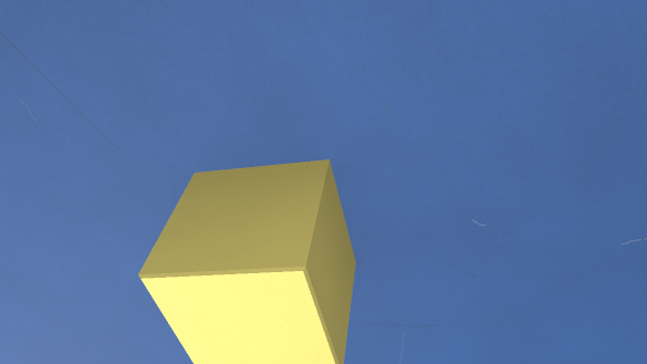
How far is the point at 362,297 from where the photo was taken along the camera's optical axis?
13.9 centimetres

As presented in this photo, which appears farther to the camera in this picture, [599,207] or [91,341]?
[91,341]

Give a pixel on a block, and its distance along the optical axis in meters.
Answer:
(257, 271), 0.090 meters

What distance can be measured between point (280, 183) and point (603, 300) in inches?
3.37

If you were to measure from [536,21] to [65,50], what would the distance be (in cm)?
9.0

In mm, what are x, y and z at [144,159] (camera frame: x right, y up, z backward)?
(-41, 5, -120)

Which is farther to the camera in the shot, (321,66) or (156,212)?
(156,212)

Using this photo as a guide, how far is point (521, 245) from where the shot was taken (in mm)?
120

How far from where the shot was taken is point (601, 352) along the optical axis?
14.0 cm

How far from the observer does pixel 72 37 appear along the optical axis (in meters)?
0.102

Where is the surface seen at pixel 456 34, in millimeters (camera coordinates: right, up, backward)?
(24, 26, -91)

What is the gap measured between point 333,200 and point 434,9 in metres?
0.044

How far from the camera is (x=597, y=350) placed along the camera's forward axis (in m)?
0.139

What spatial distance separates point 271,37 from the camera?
0.317ft

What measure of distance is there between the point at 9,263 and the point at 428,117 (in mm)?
128

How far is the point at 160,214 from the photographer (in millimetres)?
130

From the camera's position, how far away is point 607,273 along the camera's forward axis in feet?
0.399

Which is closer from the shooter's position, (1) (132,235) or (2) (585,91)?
(2) (585,91)
